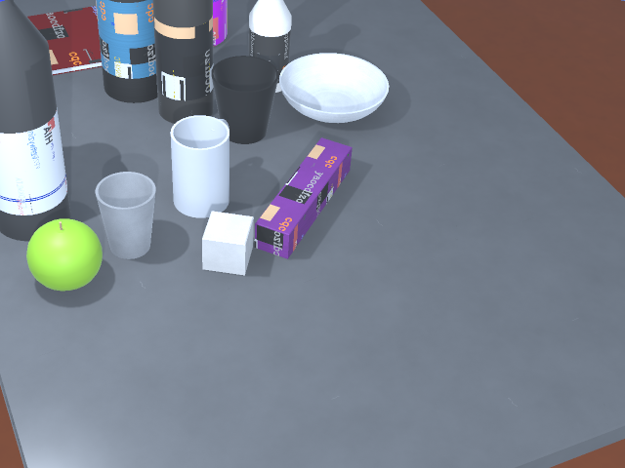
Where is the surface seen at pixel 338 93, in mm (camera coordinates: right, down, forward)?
(37, -202, 1435)

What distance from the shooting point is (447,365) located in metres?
1.07

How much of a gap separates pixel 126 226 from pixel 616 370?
559mm

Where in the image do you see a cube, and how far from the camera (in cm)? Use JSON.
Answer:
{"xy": [228, 243], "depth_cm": 111.9}

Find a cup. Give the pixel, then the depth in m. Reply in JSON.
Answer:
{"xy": [245, 105], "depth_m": 1.284}

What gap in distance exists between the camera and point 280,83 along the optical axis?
1.38 metres

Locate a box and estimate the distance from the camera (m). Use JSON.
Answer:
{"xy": [303, 198], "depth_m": 1.198}

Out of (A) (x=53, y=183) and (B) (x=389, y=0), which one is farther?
(B) (x=389, y=0)

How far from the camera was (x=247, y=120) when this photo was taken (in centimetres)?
130.4

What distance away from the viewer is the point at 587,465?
1998mm

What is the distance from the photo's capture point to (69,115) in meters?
1.36

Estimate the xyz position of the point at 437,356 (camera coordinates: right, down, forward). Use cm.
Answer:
(13.4, 13.2, 107.5)

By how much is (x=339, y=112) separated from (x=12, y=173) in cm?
48.2

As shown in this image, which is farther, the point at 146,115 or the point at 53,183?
the point at 146,115

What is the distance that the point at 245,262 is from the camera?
113.9 centimetres

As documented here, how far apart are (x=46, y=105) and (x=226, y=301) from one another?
28.8 cm

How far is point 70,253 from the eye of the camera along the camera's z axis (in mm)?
1068

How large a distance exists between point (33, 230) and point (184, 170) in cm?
18.7

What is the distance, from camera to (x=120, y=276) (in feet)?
3.73

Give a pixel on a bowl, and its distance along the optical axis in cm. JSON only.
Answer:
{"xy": [333, 87], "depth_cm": 144.4}
